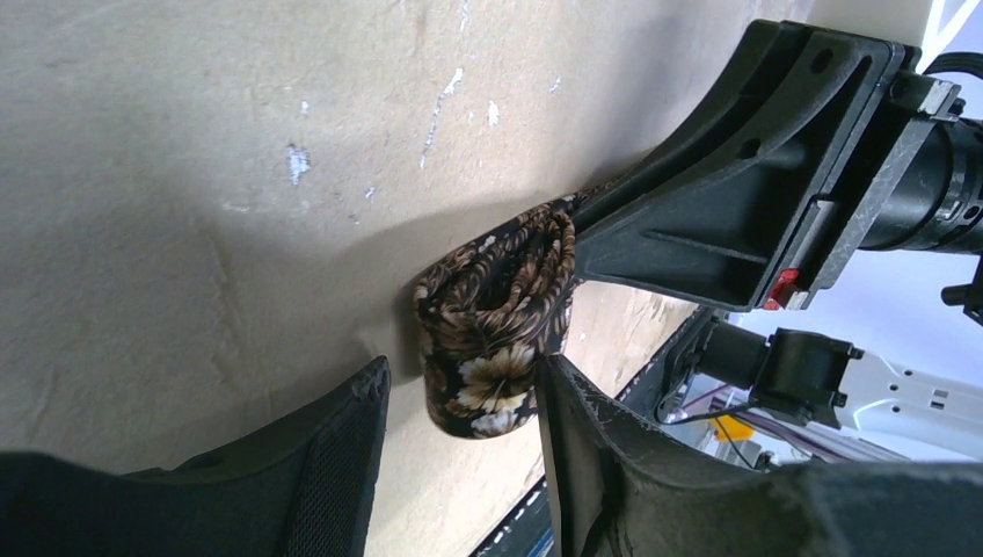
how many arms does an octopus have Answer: Eight arms
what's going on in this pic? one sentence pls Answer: Black robot grippers are around a bunched-up dark floral cloth on a worn beige surface.
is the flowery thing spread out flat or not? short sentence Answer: No, it's folded and bunched up into a loop.
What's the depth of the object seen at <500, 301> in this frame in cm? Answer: about 15.3 cm
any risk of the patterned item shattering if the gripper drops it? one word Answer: No
